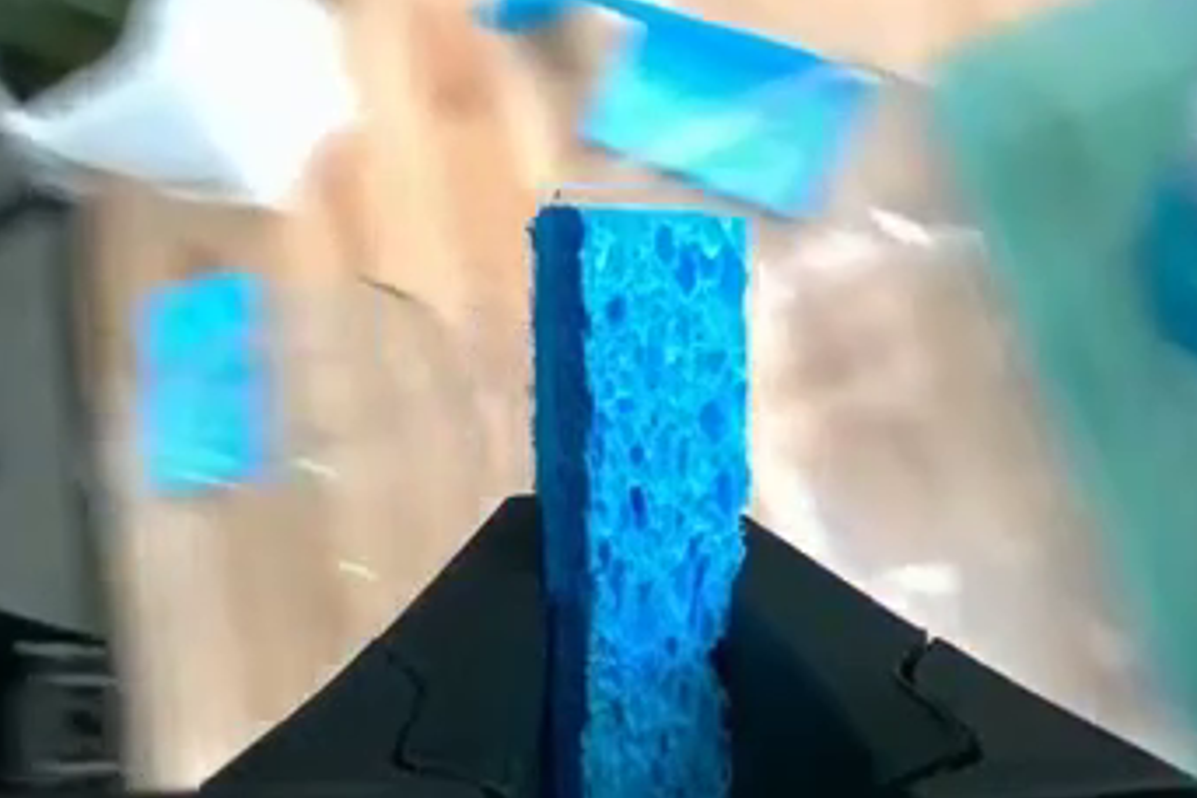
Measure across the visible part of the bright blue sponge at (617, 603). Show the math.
Physical size ≈ 1.3 cm
Edges: (551, 604), (726, 602)
Size in pixels = sqrt((726 - 551)^2 + (604 - 602)^2) = 175 px
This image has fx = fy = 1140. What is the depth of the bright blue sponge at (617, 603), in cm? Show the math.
Depth = focal length * physical size / size in pixels = 1140 * 1.3 / 175 = 8.5 cm
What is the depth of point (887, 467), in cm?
43.2
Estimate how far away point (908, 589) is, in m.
0.419
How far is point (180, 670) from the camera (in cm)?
56.3
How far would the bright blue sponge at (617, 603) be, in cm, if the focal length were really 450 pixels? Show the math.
Depth = focal length * physical size / size in pixels = 450 * 1.3 / 175 = 3.3 cm
